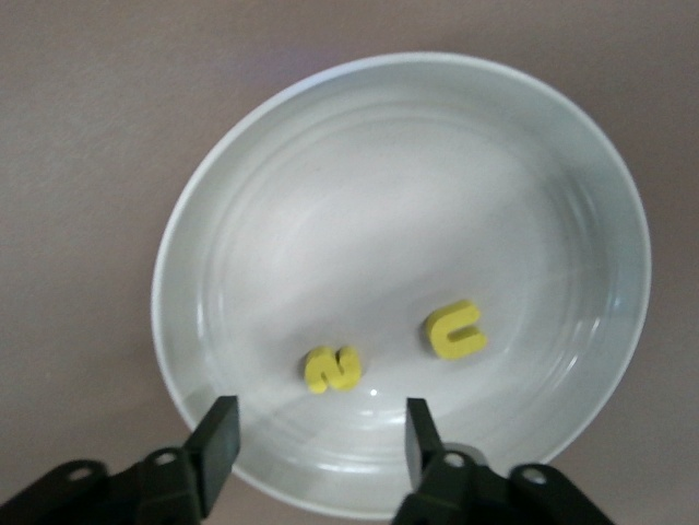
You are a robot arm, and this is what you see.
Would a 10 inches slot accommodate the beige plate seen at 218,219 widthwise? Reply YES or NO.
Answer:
YES
